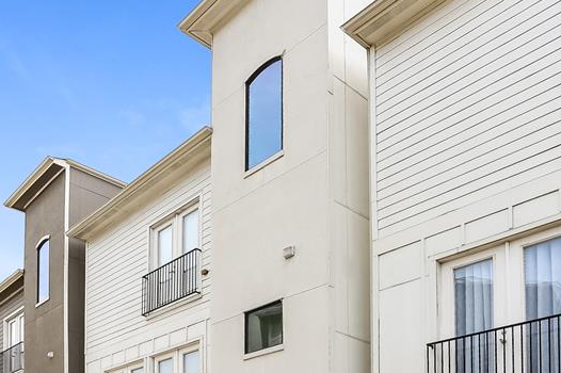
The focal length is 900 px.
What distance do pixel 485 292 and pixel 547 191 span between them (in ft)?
5.26

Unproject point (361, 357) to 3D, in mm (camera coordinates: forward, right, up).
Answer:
(13025, 1179, -2511)

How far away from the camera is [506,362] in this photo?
10455mm

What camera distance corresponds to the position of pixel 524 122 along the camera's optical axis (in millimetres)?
10818

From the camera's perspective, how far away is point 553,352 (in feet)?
32.6

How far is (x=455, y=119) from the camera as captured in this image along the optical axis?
1178 cm

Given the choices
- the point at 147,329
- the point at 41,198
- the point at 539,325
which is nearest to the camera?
the point at 539,325

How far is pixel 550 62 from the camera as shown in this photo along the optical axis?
10640 millimetres

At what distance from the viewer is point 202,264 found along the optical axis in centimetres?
1777

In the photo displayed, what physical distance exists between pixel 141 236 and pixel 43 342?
17.6 feet

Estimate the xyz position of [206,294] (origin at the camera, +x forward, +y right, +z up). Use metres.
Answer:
(17.38, -1.43, -2.09)

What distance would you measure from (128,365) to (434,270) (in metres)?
10.5

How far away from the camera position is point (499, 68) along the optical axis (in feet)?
37.1

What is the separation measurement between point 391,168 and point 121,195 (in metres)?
9.40

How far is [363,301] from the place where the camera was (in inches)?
524

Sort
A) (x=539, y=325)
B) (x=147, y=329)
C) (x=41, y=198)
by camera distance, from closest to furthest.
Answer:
(x=539, y=325) < (x=147, y=329) < (x=41, y=198)

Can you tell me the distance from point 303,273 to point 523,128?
4247mm

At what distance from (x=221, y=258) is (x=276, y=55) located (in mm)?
3574

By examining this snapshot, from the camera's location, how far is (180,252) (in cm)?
1914

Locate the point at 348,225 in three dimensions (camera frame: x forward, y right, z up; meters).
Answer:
(13.46, 1.02, -0.58)

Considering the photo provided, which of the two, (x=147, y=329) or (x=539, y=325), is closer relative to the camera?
(x=539, y=325)

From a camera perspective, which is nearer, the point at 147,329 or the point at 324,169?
the point at 324,169
